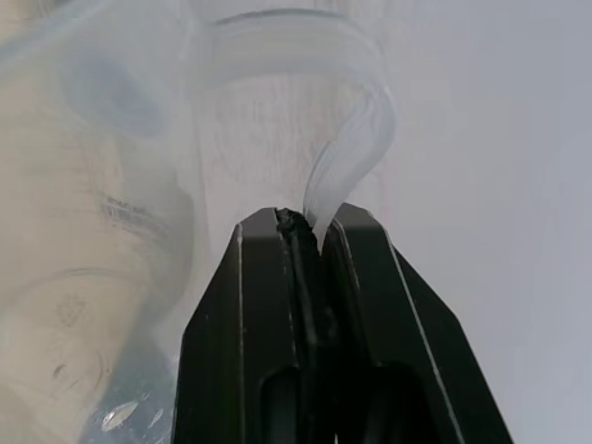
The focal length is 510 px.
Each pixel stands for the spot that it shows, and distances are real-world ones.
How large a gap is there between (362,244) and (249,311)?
0.70 inches

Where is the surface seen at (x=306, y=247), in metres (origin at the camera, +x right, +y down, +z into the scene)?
(0.001, 0.004, 0.073)

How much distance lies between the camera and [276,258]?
2.67 inches

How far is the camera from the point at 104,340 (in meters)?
0.132

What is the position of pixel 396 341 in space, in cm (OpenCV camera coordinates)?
(1.1, 1.4, 5.9)

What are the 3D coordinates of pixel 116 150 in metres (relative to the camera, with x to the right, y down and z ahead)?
(-0.046, -0.018, 0.125)

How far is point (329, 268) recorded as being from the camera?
70 mm

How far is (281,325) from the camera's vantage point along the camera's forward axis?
60 millimetres

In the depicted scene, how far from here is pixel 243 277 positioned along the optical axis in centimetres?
6.5

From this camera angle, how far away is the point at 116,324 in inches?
5.25

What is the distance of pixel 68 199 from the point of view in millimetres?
128

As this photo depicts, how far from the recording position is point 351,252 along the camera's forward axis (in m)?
0.067

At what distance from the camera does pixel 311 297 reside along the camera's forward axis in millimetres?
67
